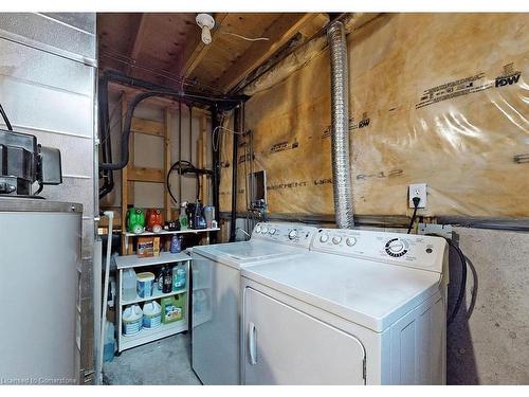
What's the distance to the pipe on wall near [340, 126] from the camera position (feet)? It's roughly 4.9 feet from the lens.
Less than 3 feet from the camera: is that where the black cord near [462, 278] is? Nope
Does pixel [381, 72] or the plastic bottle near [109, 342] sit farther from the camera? It's the plastic bottle near [109, 342].
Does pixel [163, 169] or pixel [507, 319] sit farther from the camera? The more distant is pixel [163, 169].
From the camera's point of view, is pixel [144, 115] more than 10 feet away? Nope
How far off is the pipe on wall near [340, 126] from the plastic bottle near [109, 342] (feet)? That's roughly 6.5 feet.
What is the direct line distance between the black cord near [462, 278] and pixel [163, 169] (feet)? About 7.6 feet apart.
